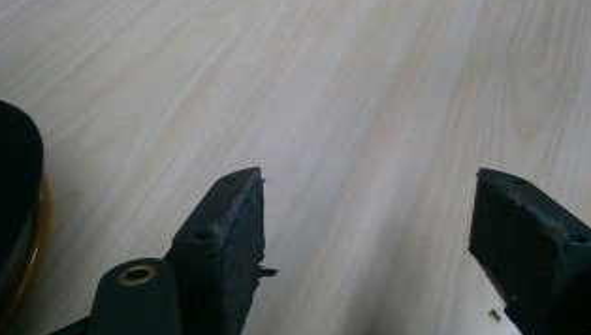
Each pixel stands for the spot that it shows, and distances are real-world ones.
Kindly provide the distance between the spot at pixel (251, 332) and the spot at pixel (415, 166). 0.093 m
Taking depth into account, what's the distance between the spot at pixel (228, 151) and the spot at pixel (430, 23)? 0.133 m
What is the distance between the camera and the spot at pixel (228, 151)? 0.186 m
